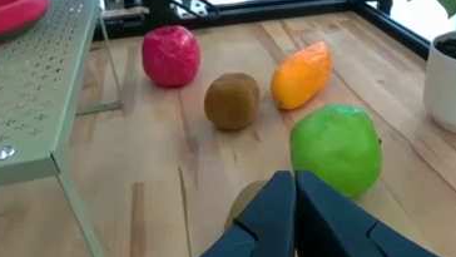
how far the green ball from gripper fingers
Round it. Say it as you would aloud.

twenty-one centimetres

